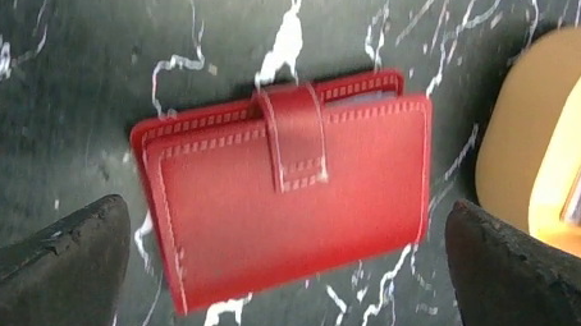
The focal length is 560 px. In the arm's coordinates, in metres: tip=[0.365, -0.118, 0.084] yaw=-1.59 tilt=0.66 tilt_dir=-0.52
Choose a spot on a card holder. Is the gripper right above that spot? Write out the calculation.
Card holder: pixel (283, 171)
Going straight down, the gripper lands at: (242, 158)
Gap right in the image ≈ 0.014 m
Gap up in the image ≈ -0.007 m
Image right, in the arm's axes = (cos(yaw), sin(yaw)) = (cos(-1.59), sin(-1.59)) = (-0.019, -1.000)
Image up, in the arm's axes = (-sin(yaw), cos(yaw)) = (1.000, -0.019)
Move = gap right * image right + gap up * image up = 0.014 * (-0.019, -1.000) + (-0.007) * (1.000, -0.019) = (-0.007, -0.014) m
New position = tip + move = (0.365, -0.118) + (-0.007, -0.014) = (0.358, -0.132) m
Length of the move = sqrt((-0.007)^2 + (-0.014)^2) = 0.016 m
Lined up (within 0.02 m)? 0.016 < 0.02, so yes
